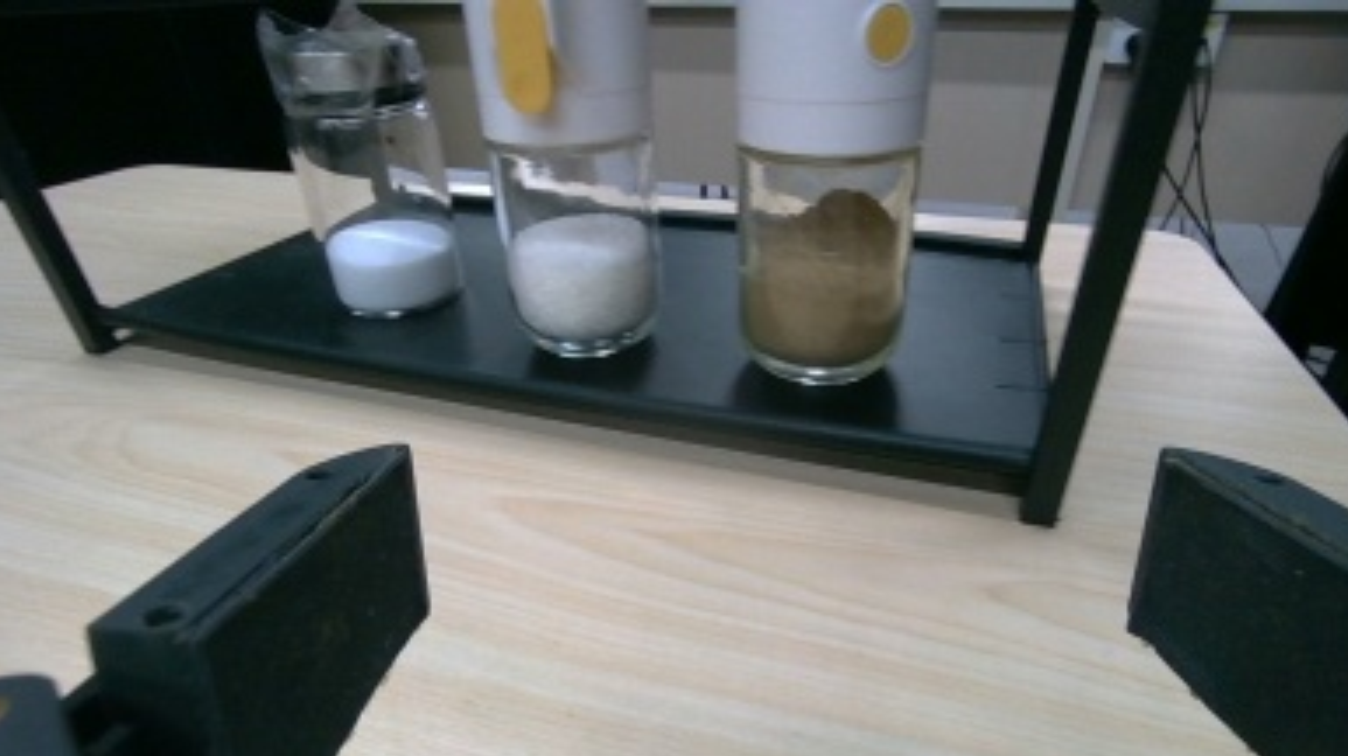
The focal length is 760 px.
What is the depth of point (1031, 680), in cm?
17.8
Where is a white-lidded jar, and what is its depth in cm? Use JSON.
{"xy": [561, 57], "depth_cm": 22.7}
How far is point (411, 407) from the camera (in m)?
0.287
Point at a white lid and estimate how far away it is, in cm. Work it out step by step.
Location: (835, 54)
Edges: (740, 78), (929, 78)
Apparent size = 929 - 740 = 189 px
Physical size ≈ 5.5 cm
Depth = focal length · physical size / apparent size = 760 · 5.5 / 189 = 22.1 cm
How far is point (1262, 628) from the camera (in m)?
0.073
